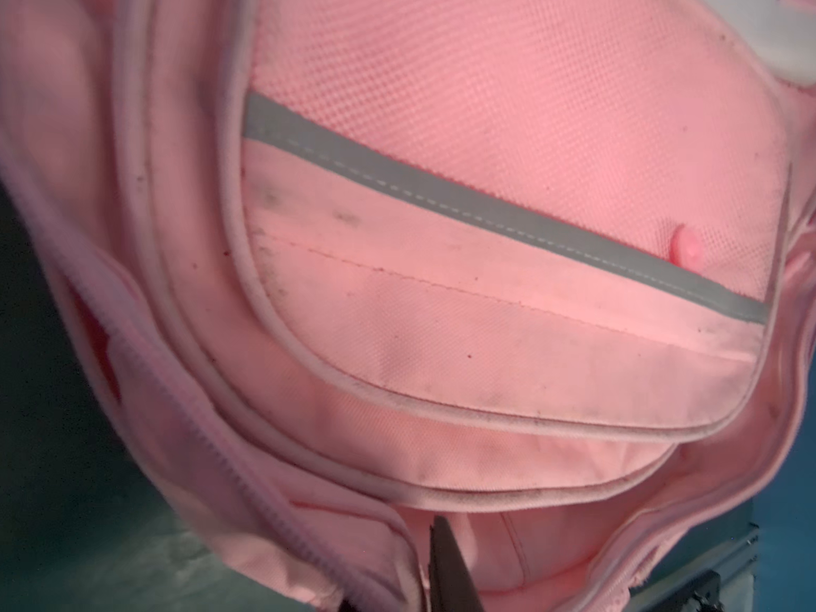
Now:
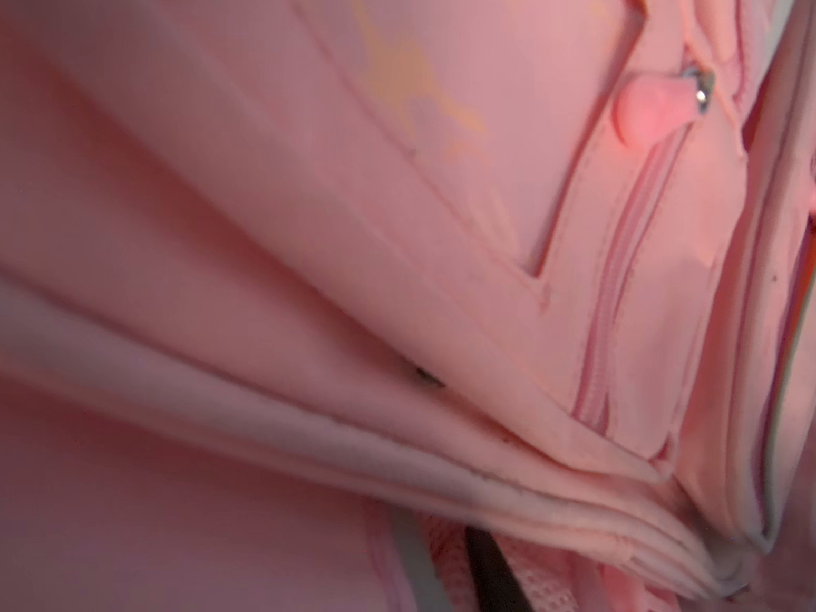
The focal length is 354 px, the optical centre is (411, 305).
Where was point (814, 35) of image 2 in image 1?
out of view
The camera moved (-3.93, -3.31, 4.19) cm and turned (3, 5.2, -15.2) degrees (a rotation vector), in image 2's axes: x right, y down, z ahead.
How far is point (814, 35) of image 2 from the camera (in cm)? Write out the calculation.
In image 1: out of view, so can't triangulate
Depth by eye ≈ 12.3 cm
